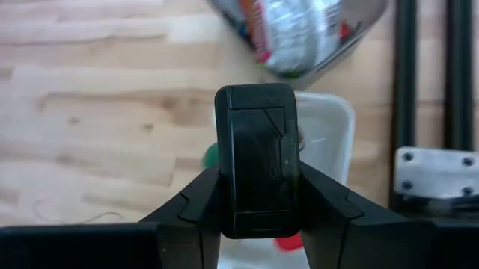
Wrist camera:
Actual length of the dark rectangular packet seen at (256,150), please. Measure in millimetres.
56 mm
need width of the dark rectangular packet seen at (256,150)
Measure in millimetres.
30 mm
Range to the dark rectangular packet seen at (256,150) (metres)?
0.089 m
